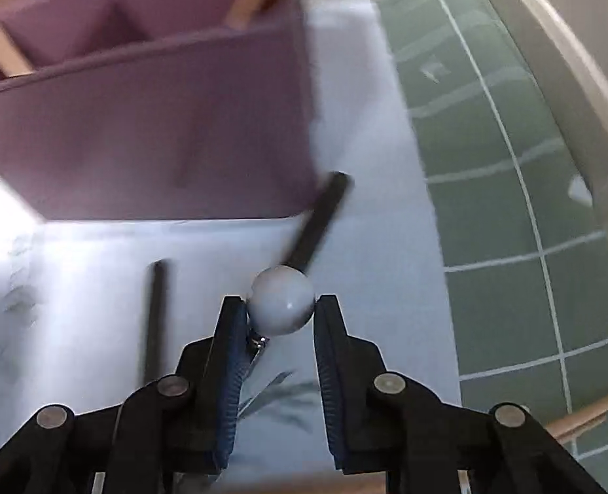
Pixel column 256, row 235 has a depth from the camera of 19.3 cm.
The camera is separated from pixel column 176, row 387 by 8.7 cm.
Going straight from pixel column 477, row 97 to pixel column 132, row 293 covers 20.7 cm.
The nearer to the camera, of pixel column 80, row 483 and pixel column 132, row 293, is pixel column 80, row 483.
